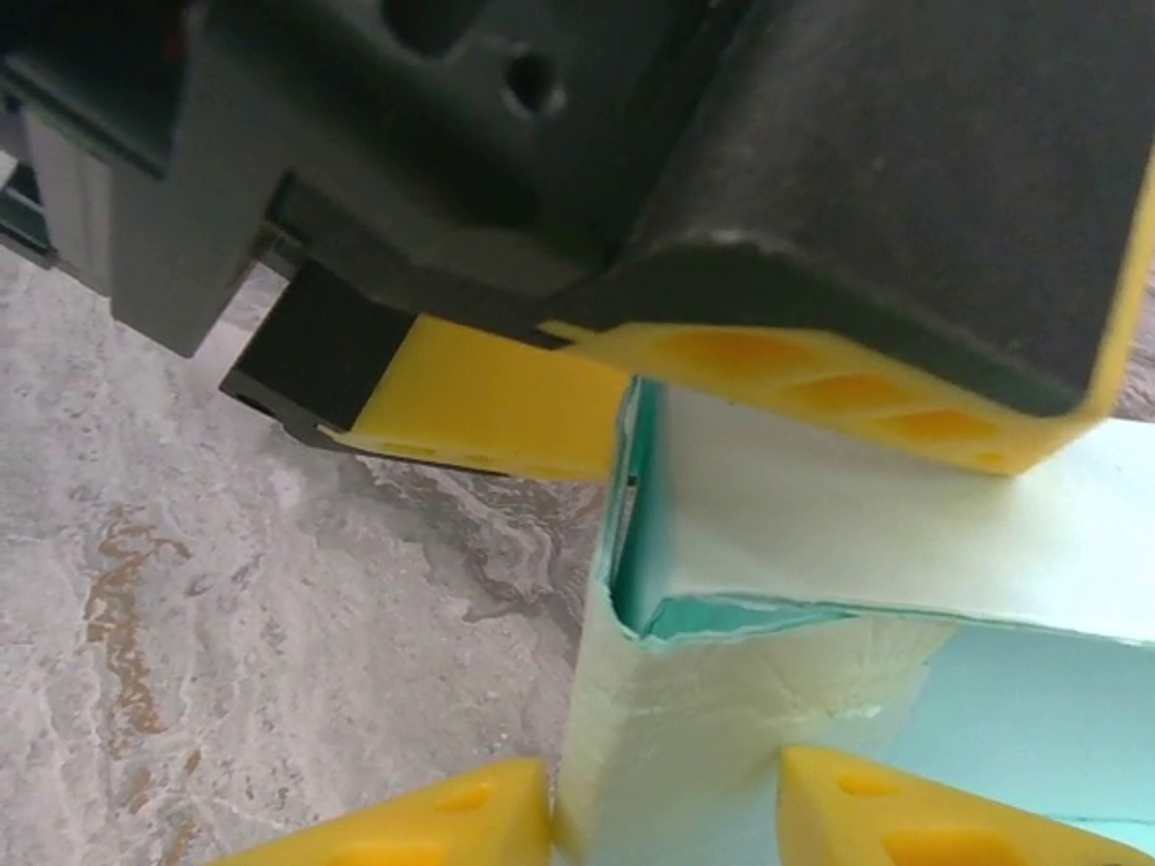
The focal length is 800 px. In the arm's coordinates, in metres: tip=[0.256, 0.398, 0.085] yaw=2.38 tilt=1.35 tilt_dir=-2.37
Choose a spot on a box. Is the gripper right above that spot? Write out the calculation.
Box: at (977, 529)
Where the gripper would land: (662, 789)
Gap right in the image ≈ 0.029 m
Gap up in the image ≈ 0.011 m
Image right, in the arm's axes = (cos(yaw), sin(yaw)) = (cos(2.38), sin(2.38)) = (-0.724, 0.690)
Image up, in the arm's axes = (-sin(yaw), cos(yaw)) = (-0.690, -0.724)
Move = gap right · image right + gap up · image up = 0.029 · (-0.724, 0.690) + 0.011 · (-0.690, -0.724) = (-0.029, 0.012) m
Goal = tip + move = (0.256, 0.398) + (-0.029, 0.012) = (0.227, 0.410) m
Distance to move = √((-0.029)² + 0.012²) = 0.031 m
Lined up (within 0.02 m)? 0.031 ≥ 0.02, so no
